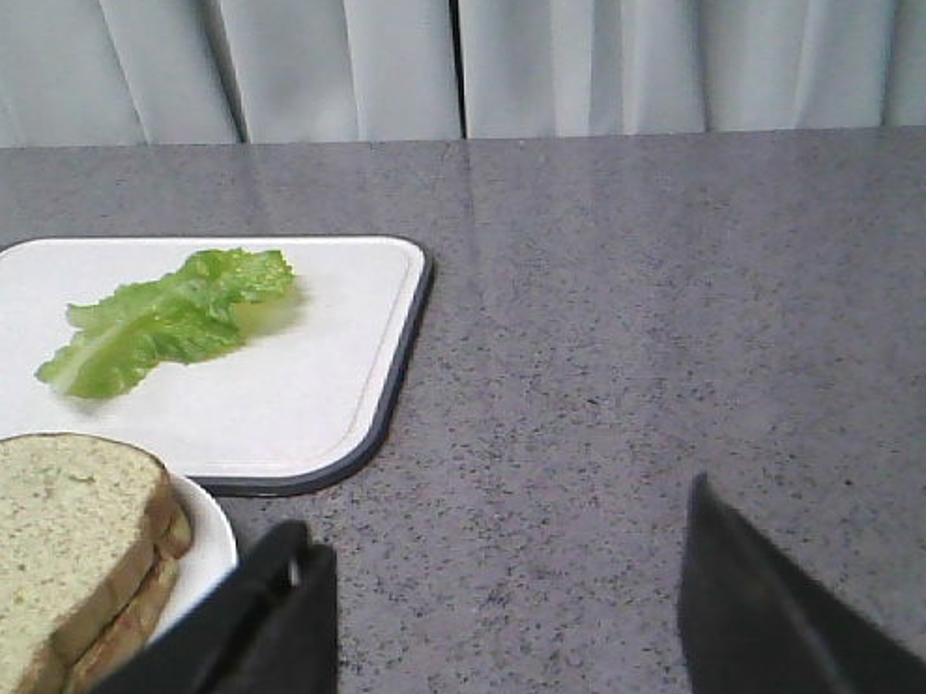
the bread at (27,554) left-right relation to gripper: left
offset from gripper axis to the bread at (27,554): left by 0.179 m, down by 0.134 m
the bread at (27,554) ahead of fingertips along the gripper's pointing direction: 0.202 m
